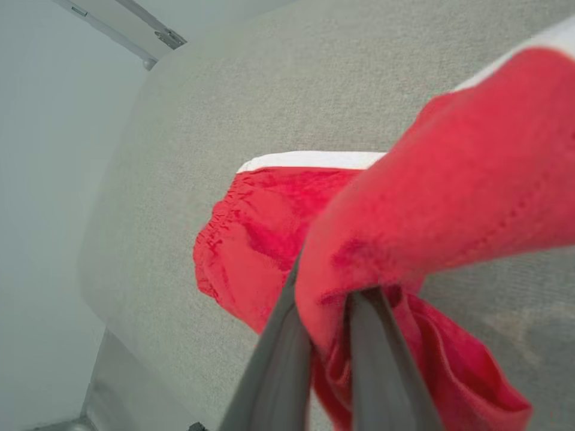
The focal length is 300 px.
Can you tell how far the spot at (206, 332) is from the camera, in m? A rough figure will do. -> 0.25 metres
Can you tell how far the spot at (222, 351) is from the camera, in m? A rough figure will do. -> 0.23 metres
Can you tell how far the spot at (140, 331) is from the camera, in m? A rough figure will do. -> 0.33 metres
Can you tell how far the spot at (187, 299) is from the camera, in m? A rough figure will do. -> 0.27 metres
